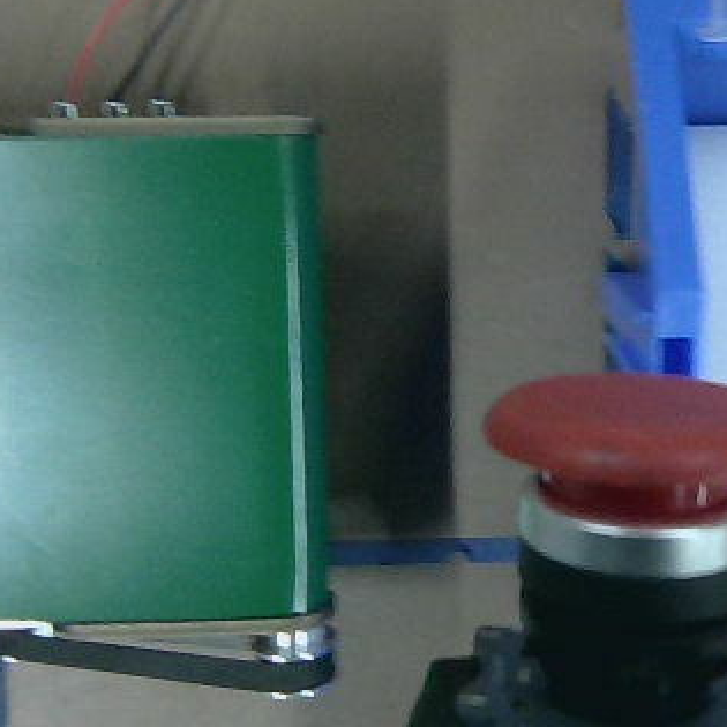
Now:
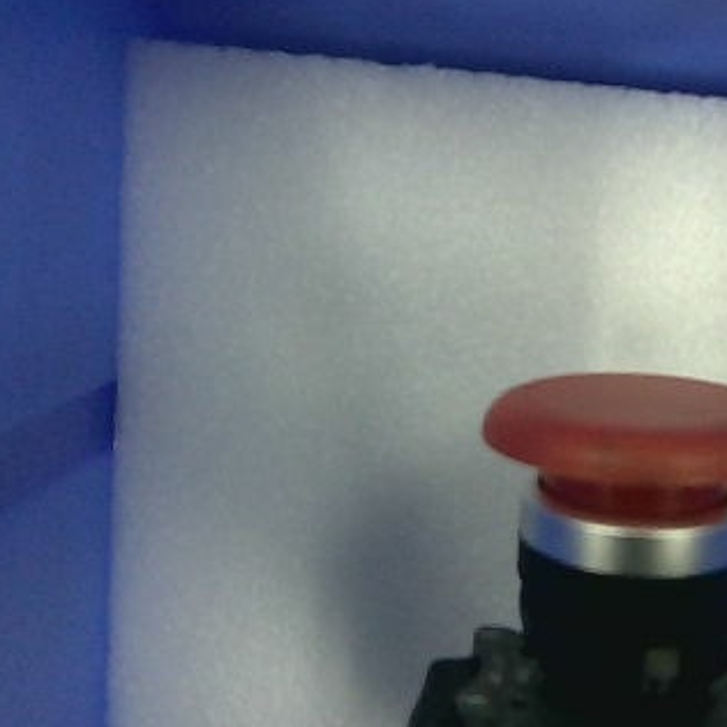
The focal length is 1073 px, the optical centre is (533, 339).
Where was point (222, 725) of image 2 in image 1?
hidden
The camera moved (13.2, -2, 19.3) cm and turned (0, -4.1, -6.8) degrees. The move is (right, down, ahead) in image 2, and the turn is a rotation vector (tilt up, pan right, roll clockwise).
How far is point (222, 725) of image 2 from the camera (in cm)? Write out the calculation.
Match in image 1: hidden, so can't triangulate
Estimated depth ≈ 17.6 cm
